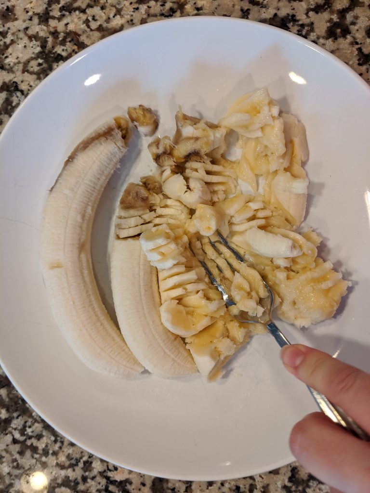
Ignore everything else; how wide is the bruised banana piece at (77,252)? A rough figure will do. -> roughly 3 centimeters
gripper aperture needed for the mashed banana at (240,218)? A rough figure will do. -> roughly 11 centimeters
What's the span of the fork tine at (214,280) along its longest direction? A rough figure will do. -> roughly 4 centimeters
